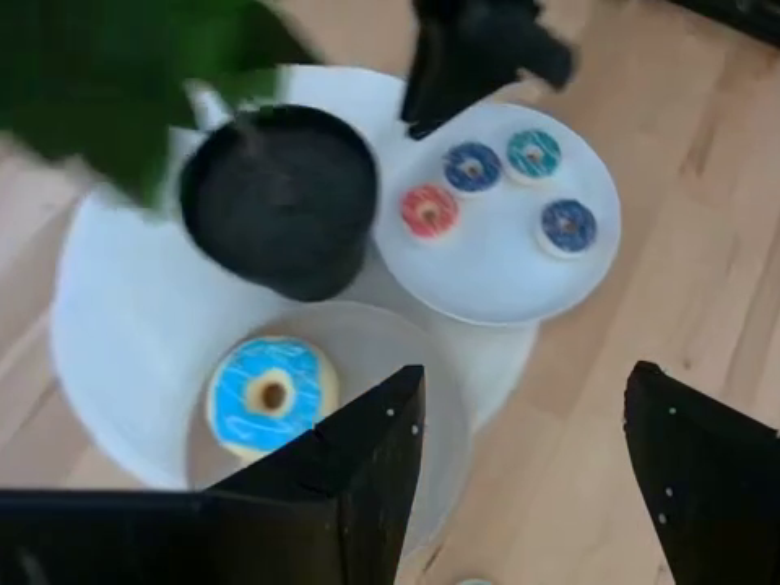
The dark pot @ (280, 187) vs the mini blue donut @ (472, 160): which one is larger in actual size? The dark pot
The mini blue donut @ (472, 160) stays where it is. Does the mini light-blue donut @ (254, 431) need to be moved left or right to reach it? Right
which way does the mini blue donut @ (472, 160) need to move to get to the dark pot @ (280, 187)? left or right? Left
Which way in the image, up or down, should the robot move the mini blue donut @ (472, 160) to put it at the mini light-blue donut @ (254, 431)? Down
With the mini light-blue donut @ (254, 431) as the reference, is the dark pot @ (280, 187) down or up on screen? Up
